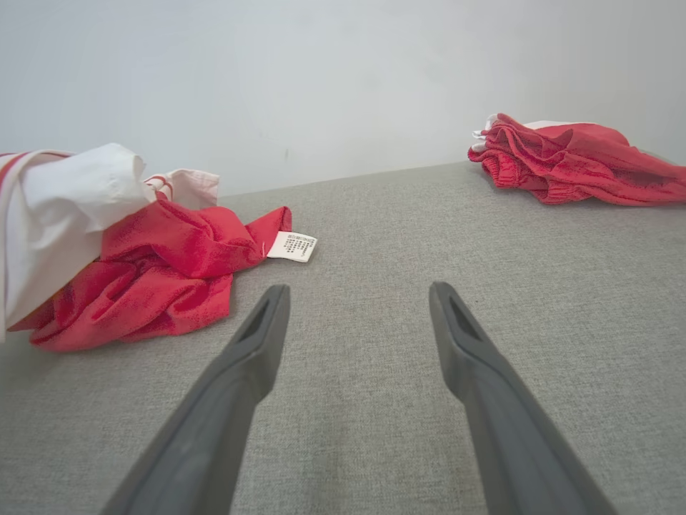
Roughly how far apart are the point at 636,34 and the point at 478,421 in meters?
0.674

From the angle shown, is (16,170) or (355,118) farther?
(355,118)

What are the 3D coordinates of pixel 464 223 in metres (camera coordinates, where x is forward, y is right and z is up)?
(0.282, 0.101, 0.028)

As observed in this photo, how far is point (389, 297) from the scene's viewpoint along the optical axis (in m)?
0.224

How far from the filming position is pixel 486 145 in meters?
0.360

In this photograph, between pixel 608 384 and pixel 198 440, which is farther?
pixel 608 384

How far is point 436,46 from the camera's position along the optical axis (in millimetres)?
508

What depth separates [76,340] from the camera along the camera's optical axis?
21.0 cm

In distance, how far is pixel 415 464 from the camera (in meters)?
0.140

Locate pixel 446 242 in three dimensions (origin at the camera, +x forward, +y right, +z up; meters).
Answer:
(0.263, 0.081, 0.011)

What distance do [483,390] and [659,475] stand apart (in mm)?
118

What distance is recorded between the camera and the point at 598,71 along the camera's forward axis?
0.503 meters

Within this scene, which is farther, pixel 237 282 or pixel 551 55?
pixel 551 55

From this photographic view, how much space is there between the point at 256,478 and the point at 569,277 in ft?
0.697

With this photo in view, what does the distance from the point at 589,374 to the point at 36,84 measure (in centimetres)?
78.6

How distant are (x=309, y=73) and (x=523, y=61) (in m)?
0.315

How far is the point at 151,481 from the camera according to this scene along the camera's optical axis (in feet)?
0.179

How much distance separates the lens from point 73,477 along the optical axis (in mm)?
167

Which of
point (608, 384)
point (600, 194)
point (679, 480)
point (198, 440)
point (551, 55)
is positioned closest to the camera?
point (198, 440)

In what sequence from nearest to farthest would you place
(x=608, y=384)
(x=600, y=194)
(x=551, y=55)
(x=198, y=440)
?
(x=198, y=440), (x=608, y=384), (x=600, y=194), (x=551, y=55)

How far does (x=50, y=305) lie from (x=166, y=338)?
7.2cm

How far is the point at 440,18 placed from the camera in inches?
19.36

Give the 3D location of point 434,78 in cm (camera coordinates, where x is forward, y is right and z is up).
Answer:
(52.6, 13.7, 26.7)
